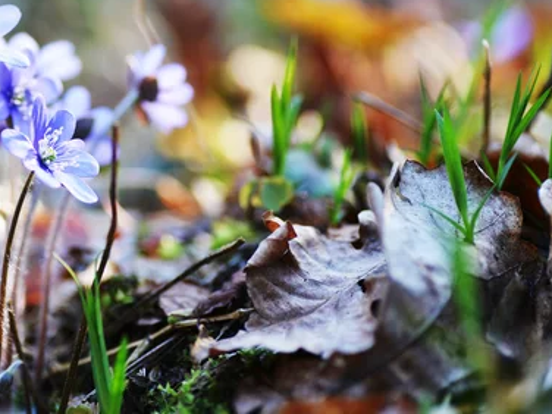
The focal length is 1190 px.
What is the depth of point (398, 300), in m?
0.228
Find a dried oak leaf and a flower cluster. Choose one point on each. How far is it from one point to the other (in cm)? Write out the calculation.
Dried oak leaf: pixel (311, 292), depth ≈ 25.4 cm
Flower cluster: pixel (12, 93), depth ≈ 26.8 cm
Difference in the image plane ≈ 7.8 cm
Depth difference = 26.8 - 25.4 = 1.4 cm
Total distance = sqrt(difference in the image plane^2 + depth difference^2) = sqrt(7.8^2 + 1.4^2) = 7.9 cm
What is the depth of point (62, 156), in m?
0.255
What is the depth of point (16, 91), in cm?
26.9
